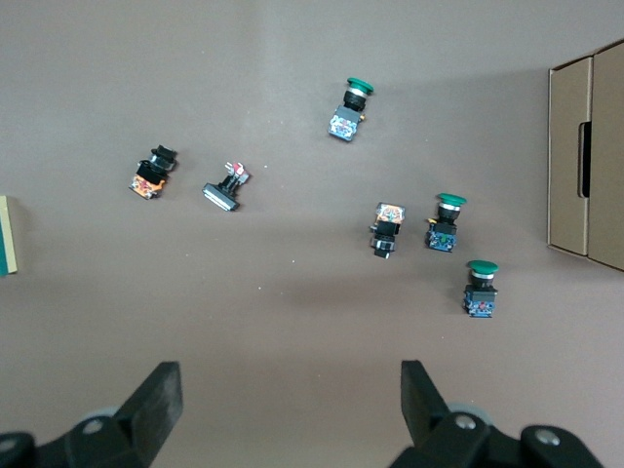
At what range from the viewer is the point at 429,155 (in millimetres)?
533

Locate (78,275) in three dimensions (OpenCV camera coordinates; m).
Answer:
(-0.375, 0.063, 0.594)

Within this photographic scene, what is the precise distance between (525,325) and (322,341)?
1.016ft

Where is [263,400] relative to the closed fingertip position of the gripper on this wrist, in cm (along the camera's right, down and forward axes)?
(-7.2, 21.0, 45.1)

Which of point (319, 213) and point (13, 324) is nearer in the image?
point (319, 213)

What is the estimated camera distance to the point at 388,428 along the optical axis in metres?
0.611

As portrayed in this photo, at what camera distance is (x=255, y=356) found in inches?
23.69

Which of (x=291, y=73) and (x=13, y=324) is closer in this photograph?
(x=291, y=73)

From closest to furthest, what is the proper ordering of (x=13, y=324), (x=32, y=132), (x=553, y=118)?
1. (x=553, y=118)
2. (x=32, y=132)
3. (x=13, y=324)

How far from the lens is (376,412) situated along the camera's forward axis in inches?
23.91

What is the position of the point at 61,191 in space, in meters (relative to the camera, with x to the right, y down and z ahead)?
(-0.386, -0.067, 0.572)

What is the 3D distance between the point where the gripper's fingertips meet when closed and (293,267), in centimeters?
41.0

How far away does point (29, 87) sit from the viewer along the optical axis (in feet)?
1.792

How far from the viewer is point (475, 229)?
21.56 inches

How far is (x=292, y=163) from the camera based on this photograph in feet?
1.791

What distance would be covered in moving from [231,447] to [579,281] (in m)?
0.612

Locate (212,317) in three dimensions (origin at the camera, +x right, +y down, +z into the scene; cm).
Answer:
(-16.2, 12.9, 59.4)

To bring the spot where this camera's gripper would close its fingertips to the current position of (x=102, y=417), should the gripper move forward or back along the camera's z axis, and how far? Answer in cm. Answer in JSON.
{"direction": "back", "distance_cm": 5.3}

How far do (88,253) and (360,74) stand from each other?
0.492 metres

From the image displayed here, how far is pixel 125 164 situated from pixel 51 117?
0.419 ft

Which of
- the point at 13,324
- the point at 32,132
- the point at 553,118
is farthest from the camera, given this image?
the point at 13,324

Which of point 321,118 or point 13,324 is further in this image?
point 13,324

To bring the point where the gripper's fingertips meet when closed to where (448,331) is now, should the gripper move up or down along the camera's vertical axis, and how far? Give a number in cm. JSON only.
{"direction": "down", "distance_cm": 8.8}

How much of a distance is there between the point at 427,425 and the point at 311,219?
0.454 metres

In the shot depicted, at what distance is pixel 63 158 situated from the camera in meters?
0.563

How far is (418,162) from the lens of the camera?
1.758 ft

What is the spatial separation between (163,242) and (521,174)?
535 millimetres
